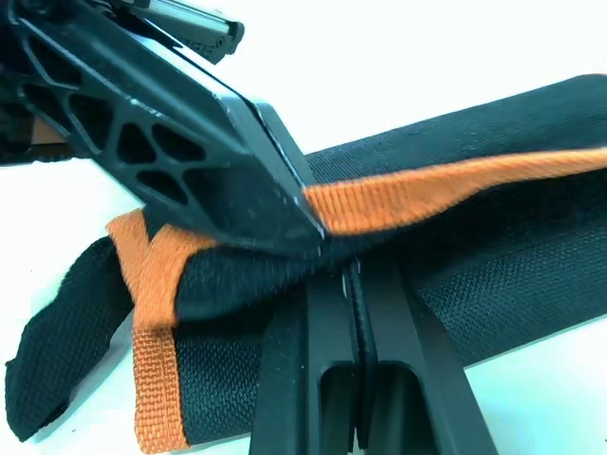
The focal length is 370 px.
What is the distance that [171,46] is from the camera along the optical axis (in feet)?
0.24

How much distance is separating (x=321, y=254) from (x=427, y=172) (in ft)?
0.08

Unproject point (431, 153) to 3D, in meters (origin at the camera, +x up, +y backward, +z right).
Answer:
(0.017, -0.087, 0.030)

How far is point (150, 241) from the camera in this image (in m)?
0.09

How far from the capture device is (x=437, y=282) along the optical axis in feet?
0.29

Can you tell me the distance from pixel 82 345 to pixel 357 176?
0.08m

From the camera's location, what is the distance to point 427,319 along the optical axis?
0.222 feet

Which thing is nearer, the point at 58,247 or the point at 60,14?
the point at 60,14

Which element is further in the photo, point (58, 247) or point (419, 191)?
point (58, 247)

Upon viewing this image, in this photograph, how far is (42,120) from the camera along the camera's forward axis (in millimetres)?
77

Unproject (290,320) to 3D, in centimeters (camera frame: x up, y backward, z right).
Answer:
(-1.8, -6.9, -0.2)

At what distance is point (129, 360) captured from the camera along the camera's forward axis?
0.10 metres

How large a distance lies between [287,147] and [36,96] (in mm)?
52

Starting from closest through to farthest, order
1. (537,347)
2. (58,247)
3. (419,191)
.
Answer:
(419,191) < (537,347) < (58,247)

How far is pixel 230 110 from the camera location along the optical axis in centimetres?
6.6

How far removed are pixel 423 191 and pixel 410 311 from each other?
2.2cm

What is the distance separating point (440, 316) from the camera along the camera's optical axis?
0.09m

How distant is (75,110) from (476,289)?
0.315 ft

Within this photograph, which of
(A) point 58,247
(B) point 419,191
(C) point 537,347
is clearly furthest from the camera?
(A) point 58,247

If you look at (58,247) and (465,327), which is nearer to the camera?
(465,327)

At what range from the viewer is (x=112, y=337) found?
103 mm

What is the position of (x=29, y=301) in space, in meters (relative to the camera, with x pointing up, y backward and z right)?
(-0.023, -0.109, -0.080)

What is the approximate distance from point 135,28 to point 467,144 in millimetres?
77
